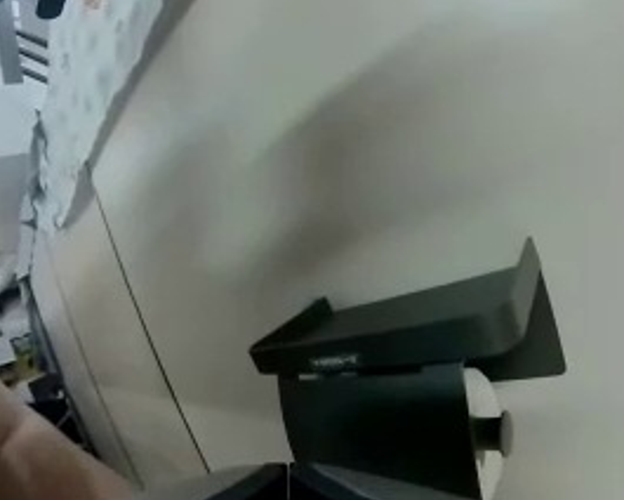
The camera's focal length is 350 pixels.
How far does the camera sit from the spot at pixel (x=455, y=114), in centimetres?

roughly 20.9cm

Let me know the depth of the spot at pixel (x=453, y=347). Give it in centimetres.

roughly 13.7cm

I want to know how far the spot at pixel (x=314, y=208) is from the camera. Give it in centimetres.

roughly 29.7cm

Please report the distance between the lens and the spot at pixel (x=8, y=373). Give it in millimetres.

roughly 2195mm

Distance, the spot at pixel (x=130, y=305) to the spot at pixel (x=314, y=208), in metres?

roughly 0.534m

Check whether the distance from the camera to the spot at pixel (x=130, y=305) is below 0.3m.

nope

